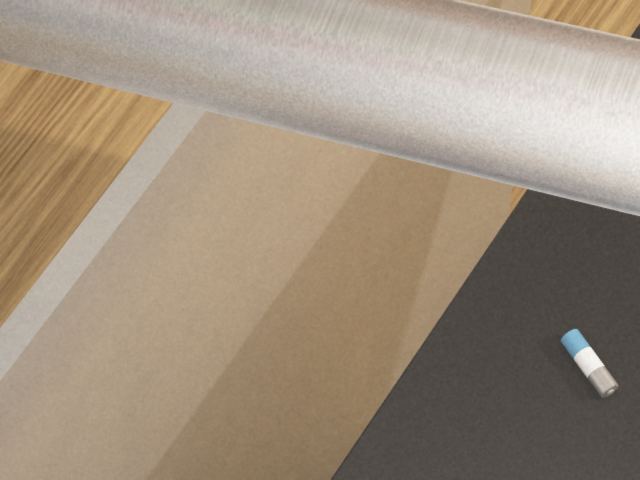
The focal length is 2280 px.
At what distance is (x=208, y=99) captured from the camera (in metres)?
1.009

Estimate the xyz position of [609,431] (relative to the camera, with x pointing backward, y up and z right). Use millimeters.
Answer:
(-1553, -130, 197)

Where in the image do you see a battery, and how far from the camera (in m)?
[589,363], 1.562 m

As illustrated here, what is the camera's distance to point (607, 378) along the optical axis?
1556 mm

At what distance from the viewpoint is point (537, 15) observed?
255.7 cm

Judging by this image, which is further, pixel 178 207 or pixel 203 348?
pixel 203 348

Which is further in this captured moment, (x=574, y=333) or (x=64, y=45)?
(x=574, y=333)

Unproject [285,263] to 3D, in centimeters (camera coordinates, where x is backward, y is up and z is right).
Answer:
(-170.7, -1.8, -2.6)

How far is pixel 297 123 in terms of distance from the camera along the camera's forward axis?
3.274ft

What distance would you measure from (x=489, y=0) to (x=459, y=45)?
2.951 feet

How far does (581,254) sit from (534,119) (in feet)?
2.229

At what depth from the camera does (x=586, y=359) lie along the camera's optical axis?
1.563 metres

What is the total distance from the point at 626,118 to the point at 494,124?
0.056 metres

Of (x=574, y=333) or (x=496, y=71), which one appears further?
(x=574, y=333)

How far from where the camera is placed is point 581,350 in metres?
1.566

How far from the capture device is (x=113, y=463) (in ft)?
5.181

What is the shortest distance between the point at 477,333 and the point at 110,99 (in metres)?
1.016

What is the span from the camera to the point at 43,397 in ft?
4.575
